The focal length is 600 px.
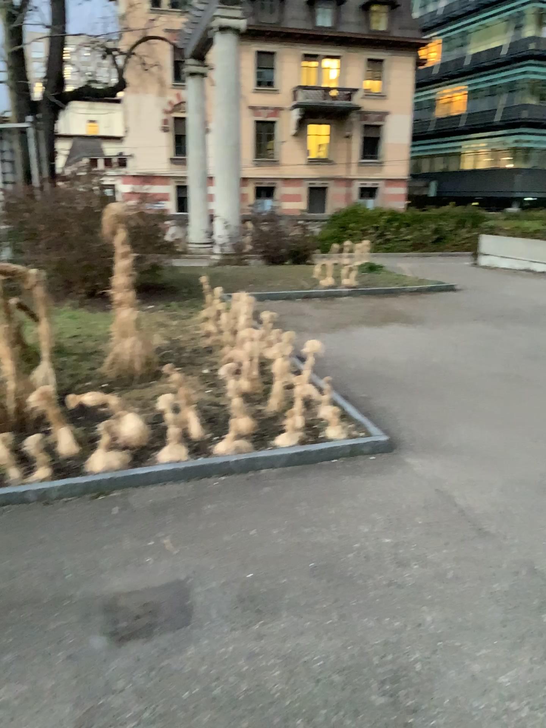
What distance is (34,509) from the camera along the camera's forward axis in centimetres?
299

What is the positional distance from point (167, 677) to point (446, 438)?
2361mm

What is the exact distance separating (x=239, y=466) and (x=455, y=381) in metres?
2.19

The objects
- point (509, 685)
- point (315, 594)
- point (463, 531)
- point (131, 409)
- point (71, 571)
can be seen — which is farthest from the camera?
point (131, 409)

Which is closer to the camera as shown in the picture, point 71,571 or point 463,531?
point 71,571

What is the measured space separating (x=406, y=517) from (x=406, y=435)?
1.02 metres

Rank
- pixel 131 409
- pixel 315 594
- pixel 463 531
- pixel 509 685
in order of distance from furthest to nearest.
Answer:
1. pixel 131 409
2. pixel 463 531
3. pixel 315 594
4. pixel 509 685

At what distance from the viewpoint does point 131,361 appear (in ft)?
15.2

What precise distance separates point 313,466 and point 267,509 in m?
0.53

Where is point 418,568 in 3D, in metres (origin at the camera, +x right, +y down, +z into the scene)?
(0.59, 0.86, 2.45)

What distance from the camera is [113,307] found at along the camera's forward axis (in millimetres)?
4590

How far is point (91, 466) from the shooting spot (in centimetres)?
338

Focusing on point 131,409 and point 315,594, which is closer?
point 315,594

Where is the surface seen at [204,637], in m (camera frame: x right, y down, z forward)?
(-0.24, 0.98, 2.12)

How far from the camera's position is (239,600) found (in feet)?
7.57

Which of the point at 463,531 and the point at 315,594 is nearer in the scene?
the point at 315,594

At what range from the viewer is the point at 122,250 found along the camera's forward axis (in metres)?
4.50

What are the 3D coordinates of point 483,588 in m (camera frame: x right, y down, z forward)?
(0.81, 0.89, 2.32)

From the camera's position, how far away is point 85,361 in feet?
16.3

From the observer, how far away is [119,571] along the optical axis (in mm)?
2496

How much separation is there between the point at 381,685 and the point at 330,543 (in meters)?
0.83

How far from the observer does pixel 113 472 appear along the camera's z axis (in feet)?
10.8

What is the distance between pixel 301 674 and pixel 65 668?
771mm
